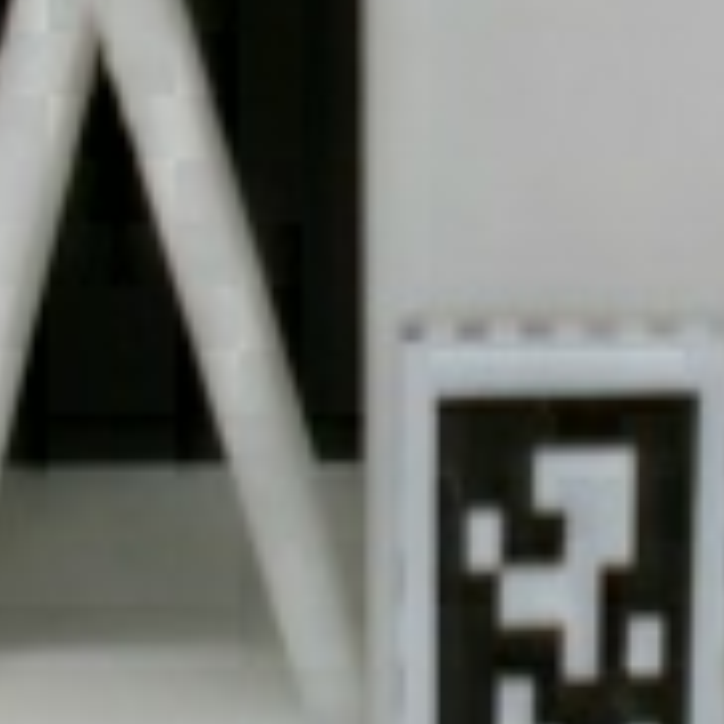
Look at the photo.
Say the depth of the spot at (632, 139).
8.9 cm

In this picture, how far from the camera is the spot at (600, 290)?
9.0 cm

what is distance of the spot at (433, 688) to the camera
9.3 cm

